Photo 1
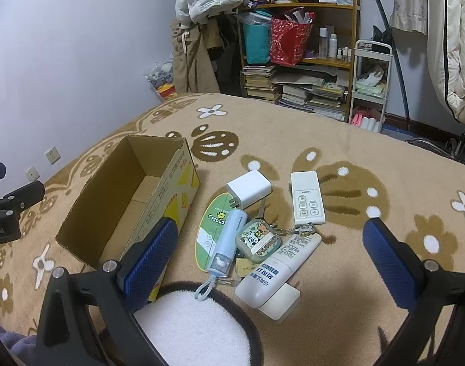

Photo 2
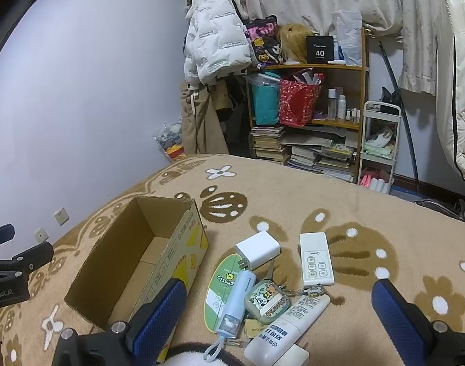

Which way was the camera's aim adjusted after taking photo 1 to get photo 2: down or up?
up

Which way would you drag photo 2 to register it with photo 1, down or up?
up

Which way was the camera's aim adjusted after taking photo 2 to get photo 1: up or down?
down

